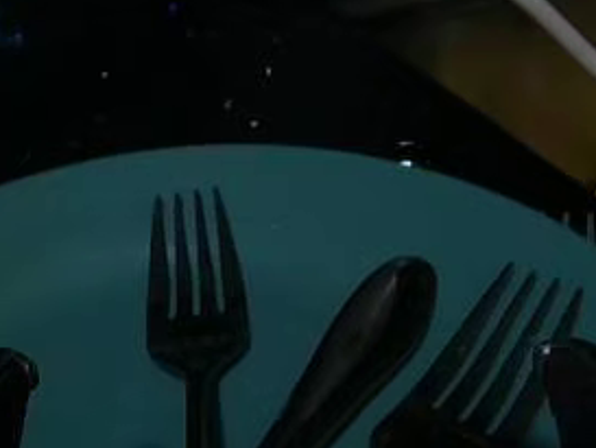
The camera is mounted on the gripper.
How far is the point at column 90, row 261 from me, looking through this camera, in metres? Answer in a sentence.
The point at column 90, row 261 has a depth from the camera of 0.228 metres.
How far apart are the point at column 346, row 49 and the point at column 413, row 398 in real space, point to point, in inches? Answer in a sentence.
The real-world distance between the point at column 346, row 49 and the point at column 413, row 398 is approximately 7.2 inches.
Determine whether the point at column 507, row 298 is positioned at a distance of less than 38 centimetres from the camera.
yep
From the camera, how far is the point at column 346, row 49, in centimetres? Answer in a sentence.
The camera is separated from the point at column 346, row 49 by 34.1 centimetres.
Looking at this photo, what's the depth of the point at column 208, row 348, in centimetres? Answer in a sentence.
From the lens, the point at column 208, row 348 is about 20.4 centimetres away.
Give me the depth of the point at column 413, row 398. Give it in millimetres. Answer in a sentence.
Relative to the camera, the point at column 413, row 398 sits at a depth of 190 millimetres.
